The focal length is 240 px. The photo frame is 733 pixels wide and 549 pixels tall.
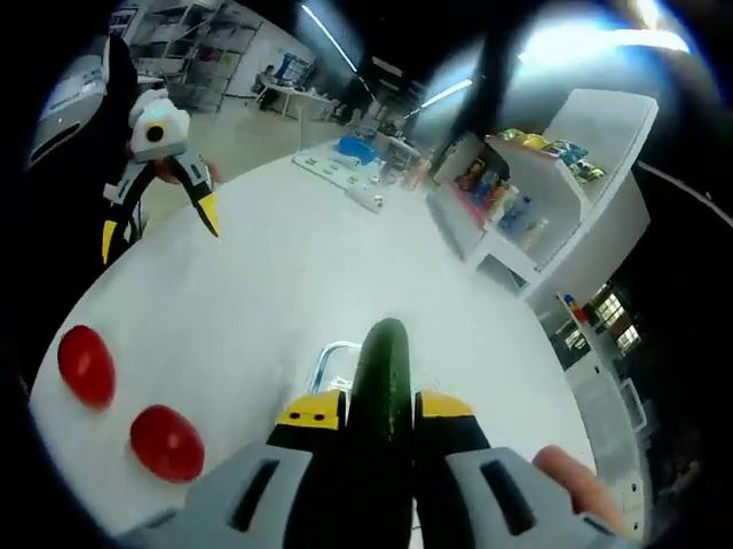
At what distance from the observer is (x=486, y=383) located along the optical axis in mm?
407

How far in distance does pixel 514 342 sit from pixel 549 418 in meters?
0.255

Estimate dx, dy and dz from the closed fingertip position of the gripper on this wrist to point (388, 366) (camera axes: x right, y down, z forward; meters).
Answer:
(-0.006, -0.010, -0.012)

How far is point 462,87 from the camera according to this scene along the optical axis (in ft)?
11.514

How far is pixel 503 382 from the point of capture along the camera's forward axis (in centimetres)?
43.8

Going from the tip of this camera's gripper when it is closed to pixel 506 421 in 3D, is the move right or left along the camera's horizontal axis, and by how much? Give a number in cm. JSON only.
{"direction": "right", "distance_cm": 23.3}

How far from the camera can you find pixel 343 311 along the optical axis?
1.200 ft

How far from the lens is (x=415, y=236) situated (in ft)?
2.547

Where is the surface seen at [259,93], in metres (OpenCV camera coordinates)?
(-3.084, -4.758, 4.375)

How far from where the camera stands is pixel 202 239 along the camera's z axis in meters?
0.303

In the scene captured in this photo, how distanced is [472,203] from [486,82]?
3.969 metres

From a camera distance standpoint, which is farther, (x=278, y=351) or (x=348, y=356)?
(x=348, y=356)

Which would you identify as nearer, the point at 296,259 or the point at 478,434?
the point at 478,434

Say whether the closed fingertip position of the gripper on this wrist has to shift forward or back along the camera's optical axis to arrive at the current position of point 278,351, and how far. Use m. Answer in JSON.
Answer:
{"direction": "forward", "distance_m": 0.132}

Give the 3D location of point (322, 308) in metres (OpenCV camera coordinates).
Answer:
(-0.082, 0.048, 0.348)

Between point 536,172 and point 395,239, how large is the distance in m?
0.773

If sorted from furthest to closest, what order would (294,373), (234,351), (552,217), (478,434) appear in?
1. (552,217)
2. (294,373)
3. (234,351)
4. (478,434)

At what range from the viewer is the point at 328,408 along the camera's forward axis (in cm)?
8.2

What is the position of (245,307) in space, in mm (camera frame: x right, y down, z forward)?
(-170, 40, 276)

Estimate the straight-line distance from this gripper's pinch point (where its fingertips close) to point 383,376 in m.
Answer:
0.022

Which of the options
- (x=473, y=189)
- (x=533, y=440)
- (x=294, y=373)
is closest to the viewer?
(x=294, y=373)

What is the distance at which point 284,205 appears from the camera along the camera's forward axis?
1.646 feet

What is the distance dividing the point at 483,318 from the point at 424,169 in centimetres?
89.6

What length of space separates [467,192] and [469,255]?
53.6cm

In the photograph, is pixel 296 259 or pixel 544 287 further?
pixel 544 287

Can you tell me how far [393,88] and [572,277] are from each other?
20.280 feet

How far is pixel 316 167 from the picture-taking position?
2.524 ft
